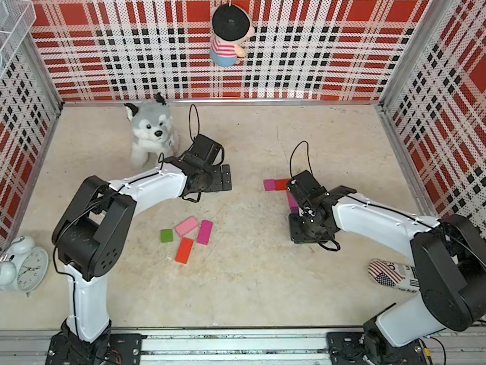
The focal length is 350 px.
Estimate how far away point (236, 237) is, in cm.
92.6
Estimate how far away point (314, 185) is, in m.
0.749
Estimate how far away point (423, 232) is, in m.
0.487
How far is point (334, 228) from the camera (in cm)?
65.6
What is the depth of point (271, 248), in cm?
90.6
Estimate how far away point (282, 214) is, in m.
0.968
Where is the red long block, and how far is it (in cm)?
(185, 246), 90.1 cm
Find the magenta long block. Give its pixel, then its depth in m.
(205, 231), 0.934 m
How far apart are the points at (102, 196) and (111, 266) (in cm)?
11.0
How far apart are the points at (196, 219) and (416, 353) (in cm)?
57.3
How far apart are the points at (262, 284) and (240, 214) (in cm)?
19.3
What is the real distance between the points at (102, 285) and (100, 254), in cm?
12.8
